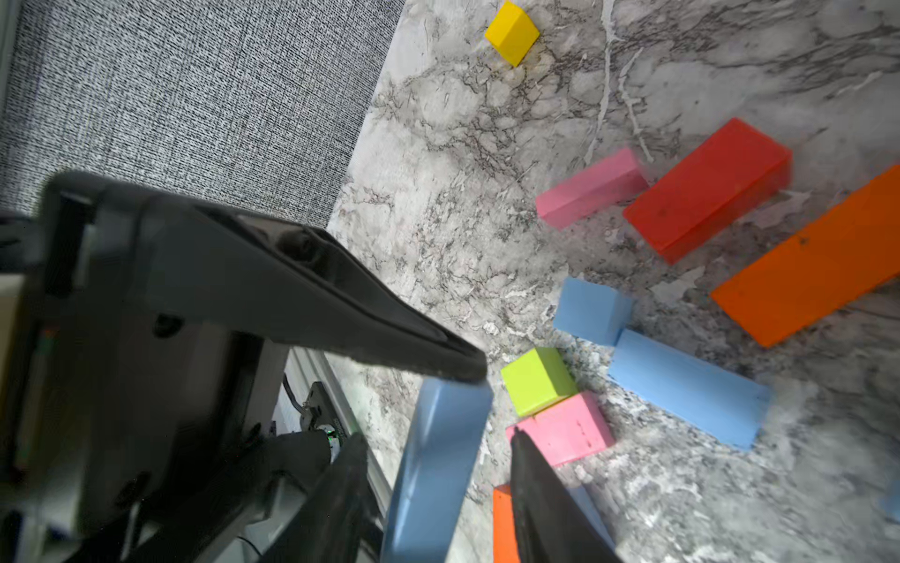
Prompt: If a robot that mixes up left and right were told to grab the one on the right in this view, which of the blue block seen at (717, 399) or the small yellow cube seen at (511, 34) would it grab?
Response: the small yellow cube

Prompt: Reading this image like a line of English text, which would you reach first, the blue block seen at (717, 399) or the small yellow cube seen at (511, 34)?
Response: the small yellow cube

Prompt: If the items were listed from top to bottom as they appear in the image, would the small yellow cube seen at (511, 34) come after the blue block seen at (717, 399)?
Response: no

Prompt: Which side of the gripper, from the camera's view, would a correct description put the pink brick seen at (614, 180) on, right or left?
Response: right

Prompt: Sweeping your gaze up the frame from its lower edge, which would you notice first, the small yellow cube seen at (511, 34) or the blue block seen at (717, 399)?
Response: the blue block

Prompt: Turn this picture through a half turn: is the pink brick seen at (614, 180) then on the left or right of it?
Response: left

